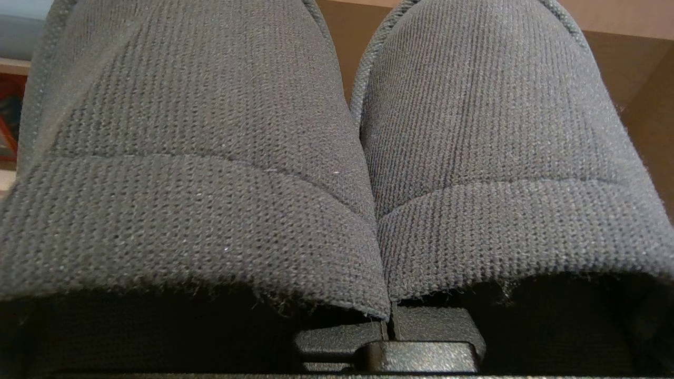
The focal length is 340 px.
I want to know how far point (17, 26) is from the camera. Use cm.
60.7
